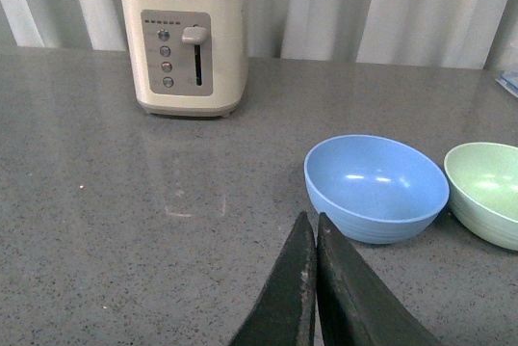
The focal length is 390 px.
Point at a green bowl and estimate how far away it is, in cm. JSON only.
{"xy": [514, 194], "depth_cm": 40.4}
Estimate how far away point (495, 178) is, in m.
0.414
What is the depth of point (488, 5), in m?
0.702
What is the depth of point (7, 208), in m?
0.375
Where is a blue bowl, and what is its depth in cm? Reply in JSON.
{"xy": [376, 187], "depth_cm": 40.5}
